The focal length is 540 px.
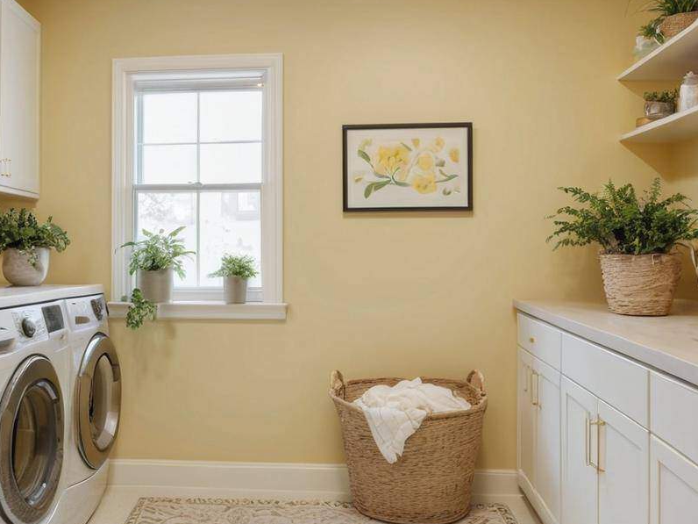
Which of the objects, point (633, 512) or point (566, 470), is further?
point (566, 470)

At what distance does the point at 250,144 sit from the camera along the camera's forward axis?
2755 millimetres

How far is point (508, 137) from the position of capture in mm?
2751

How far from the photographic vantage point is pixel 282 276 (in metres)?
2.67

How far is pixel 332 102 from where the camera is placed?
8.85 feet

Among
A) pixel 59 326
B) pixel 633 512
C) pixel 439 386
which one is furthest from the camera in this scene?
pixel 439 386

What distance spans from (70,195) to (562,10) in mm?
2606

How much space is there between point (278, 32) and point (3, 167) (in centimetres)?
147

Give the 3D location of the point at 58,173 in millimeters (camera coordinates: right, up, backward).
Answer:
(-1518, 464, -2628)

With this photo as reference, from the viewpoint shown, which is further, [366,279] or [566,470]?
[366,279]

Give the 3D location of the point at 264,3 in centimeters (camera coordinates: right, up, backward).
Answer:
(-44, 130, -269)

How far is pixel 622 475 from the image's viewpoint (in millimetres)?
1612

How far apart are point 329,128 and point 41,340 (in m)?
1.64

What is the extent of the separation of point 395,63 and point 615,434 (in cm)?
190

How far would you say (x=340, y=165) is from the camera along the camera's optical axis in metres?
2.70

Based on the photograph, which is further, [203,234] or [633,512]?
[203,234]

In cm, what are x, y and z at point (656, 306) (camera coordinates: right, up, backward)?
(112, -17, -216)

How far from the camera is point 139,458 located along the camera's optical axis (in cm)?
261

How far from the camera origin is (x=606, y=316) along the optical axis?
2137mm

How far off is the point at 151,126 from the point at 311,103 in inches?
34.0

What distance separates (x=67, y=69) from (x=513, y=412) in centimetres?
284

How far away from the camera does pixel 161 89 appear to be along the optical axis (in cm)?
274

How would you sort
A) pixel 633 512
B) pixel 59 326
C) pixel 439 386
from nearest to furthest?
1. pixel 633 512
2. pixel 59 326
3. pixel 439 386
